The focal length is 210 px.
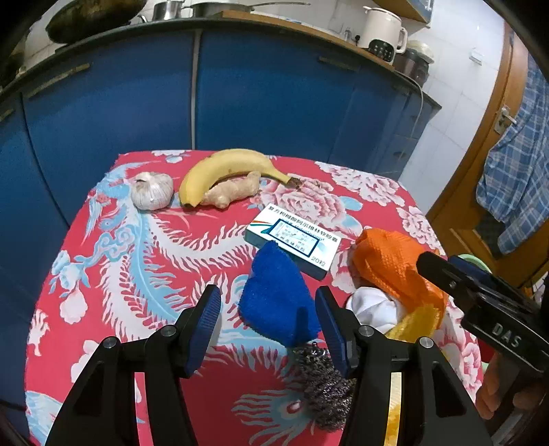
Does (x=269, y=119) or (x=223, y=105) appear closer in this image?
(x=223, y=105)

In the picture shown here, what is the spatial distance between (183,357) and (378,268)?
165 millimetres

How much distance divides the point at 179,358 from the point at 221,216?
0.614 feet

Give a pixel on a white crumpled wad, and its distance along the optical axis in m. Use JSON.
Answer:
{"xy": [373, 305], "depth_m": 0.148}

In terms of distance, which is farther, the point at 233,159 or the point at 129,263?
the point at 233,159

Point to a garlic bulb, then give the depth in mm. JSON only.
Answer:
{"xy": [150, 190], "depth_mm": 206}

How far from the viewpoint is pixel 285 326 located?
145 mm

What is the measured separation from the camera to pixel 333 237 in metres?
0.21

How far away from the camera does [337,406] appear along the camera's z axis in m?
0.10

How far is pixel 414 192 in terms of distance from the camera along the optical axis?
111.5 centimetres

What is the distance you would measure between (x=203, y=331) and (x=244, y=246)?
13.3 cm

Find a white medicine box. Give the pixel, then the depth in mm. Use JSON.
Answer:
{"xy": [294, 240], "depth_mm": 205}

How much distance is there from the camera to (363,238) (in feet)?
0.64

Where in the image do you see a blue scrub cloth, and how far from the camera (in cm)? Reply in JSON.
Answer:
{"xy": [274, 294], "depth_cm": 15.5}

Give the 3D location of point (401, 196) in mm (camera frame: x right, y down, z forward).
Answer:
(258, -75, 352)

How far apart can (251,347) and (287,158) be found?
0.30 metres

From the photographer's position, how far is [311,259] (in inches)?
7.57

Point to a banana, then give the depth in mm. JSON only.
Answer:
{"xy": [223, 168], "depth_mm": 264}

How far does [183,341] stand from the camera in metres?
0.07

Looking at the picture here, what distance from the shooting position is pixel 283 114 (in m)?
0.49

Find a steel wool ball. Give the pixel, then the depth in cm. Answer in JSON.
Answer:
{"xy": [322, 387], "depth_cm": 10.7}

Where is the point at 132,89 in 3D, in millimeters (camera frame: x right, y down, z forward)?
(-258, -275, 265)

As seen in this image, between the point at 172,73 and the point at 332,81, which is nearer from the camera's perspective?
the point at 172,73
